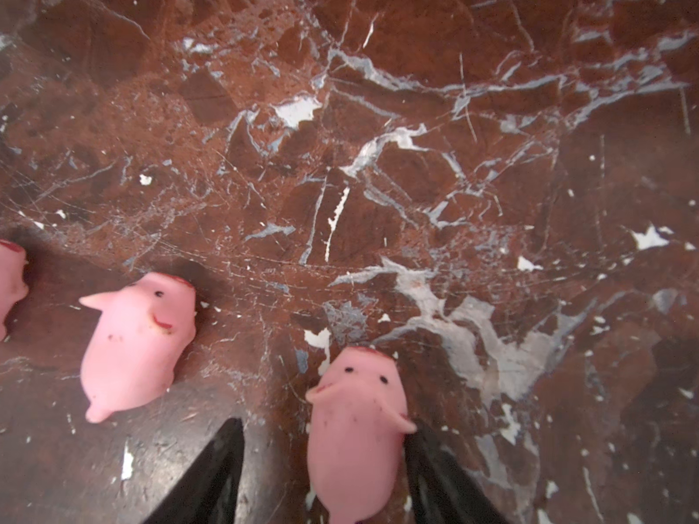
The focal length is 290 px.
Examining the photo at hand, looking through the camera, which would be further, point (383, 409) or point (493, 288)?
point (493, 288)

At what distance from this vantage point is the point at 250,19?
0.15m

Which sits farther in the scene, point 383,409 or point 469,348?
point 469,348

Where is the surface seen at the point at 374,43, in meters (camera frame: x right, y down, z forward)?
(0.012, -0.101, 0.149)

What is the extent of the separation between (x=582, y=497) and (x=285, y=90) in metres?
0.20

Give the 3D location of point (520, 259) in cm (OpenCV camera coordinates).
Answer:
(6.9, -0.1, 12.9)

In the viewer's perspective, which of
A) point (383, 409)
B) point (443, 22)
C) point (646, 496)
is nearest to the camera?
point (383, 409)

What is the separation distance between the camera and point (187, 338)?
10.9 cm

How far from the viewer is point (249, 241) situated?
0.13m

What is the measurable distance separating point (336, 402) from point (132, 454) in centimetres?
8.8

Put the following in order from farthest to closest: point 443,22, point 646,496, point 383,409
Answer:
point 443,22, point 646,496, point 383,409

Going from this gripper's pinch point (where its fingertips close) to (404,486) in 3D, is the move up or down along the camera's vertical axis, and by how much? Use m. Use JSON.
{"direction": "down", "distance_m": 0.025}

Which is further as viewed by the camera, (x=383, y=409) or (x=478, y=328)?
(x=478, y=328)

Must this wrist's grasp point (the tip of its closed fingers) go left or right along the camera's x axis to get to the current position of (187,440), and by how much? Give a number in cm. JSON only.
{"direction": "left", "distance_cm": 5.5}

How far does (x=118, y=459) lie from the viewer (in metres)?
0.11

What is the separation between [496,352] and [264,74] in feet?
0.52

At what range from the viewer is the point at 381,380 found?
9.7 centimetres

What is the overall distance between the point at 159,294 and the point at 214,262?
0.03 meters

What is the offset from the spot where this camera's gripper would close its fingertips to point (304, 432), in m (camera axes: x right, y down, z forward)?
(-0.009, 0.010, 0.018)

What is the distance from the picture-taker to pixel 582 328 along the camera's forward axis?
0.12 m

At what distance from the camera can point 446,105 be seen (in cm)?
14.2

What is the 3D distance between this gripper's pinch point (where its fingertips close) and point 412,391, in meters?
0.04

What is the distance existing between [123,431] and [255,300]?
0.233 feet

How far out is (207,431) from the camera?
0.363 feet

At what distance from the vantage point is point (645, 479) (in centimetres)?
11.4

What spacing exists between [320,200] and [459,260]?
6.4 cm

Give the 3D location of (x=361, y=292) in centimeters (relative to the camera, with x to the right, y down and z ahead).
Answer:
(0.4, 1.2, 12.4)
